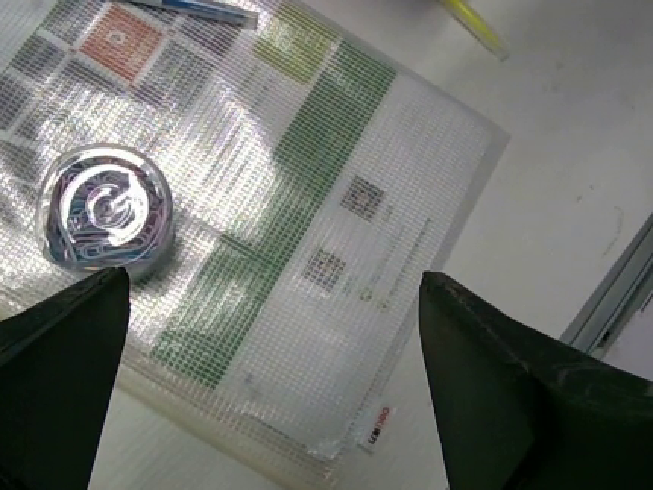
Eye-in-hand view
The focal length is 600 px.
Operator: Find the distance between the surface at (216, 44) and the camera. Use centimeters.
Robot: Approximately 33.0 centimeters
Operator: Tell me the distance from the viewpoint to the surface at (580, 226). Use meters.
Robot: Approximately 0.369 meters
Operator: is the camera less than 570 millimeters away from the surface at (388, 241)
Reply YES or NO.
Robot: YES
